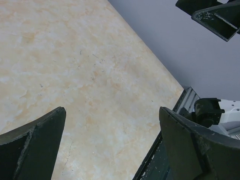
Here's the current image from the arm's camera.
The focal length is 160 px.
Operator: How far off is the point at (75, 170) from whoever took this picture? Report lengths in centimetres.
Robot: 32.2 centimetres
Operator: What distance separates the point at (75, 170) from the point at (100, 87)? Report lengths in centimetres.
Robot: 23.4 centimetres
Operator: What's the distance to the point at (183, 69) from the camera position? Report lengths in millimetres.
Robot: 855 millimetres
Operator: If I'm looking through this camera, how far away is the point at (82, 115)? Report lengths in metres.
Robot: 0.398 metres
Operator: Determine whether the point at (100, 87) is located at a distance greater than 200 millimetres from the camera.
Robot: yes
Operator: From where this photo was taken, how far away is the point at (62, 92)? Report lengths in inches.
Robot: 15.6 inches
